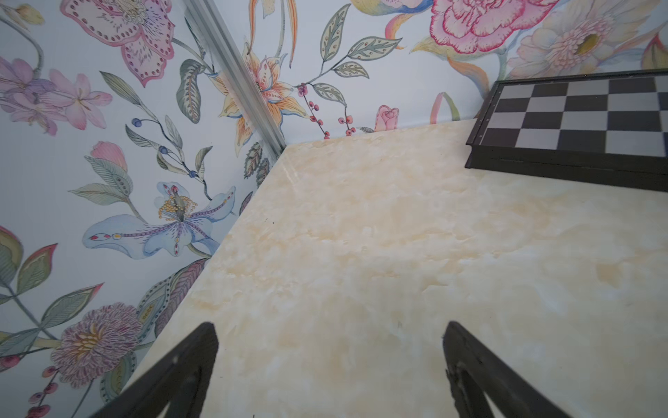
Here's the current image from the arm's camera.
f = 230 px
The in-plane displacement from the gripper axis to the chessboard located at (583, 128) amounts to 10.9 inches to the right and 1.6 inches up.
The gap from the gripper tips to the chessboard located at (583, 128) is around 13.5 inches.
